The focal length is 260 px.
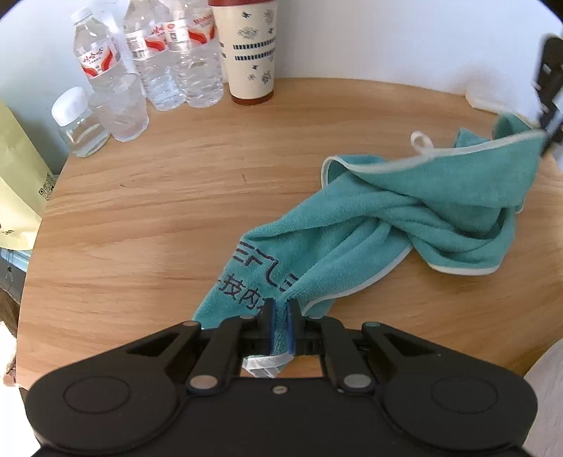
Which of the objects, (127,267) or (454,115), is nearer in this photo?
(127,267)

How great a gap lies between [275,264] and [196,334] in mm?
131

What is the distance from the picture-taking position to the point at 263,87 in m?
0.34

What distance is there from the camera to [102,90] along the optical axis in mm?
274

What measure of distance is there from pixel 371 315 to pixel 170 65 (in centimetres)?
41.1

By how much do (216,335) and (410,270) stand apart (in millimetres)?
216

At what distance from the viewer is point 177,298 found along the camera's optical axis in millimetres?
233

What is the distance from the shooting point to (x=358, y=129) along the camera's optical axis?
32.9 centimetres

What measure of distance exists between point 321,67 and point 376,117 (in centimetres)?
13.6

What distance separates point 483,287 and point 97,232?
454 millimetres

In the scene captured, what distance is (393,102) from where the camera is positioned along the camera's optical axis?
36.3 centimetres

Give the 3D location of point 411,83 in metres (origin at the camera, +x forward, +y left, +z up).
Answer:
(0.378, -0.237, 0.291)

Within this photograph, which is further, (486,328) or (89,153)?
(89,153)

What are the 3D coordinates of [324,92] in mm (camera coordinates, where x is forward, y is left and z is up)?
(370, -68, 238)

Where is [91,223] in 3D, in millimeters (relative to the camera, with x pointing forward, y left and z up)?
(272, 244, 23)

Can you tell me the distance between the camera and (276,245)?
225 millimetres

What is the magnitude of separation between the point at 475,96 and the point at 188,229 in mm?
568

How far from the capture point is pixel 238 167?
300 mm

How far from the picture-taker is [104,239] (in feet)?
0.86

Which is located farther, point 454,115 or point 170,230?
point 454,115

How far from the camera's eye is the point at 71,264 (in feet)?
0.81
